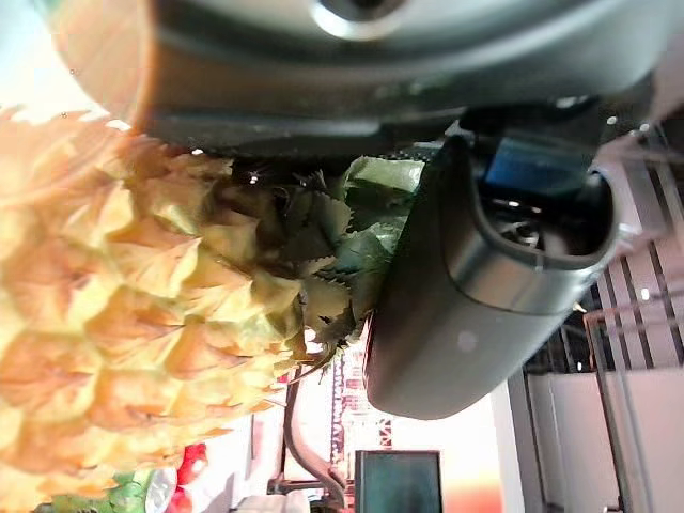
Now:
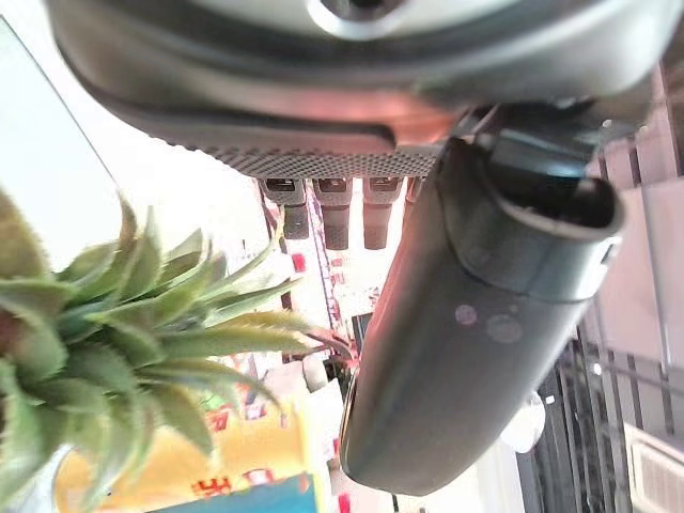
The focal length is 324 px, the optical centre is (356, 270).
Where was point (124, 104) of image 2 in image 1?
on the gripper
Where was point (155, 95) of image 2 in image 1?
on the gripper
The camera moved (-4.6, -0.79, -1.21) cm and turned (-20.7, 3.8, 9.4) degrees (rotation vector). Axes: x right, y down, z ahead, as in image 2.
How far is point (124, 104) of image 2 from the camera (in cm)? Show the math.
Match in image 1: it moves with the camera, so can't triangulate
Estimated depth ≈ 5.0 cm
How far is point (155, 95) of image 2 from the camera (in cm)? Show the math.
Match in image 1: it moves with the camera, so can't triangulate
Estimated depth ≈ 4.8 cm
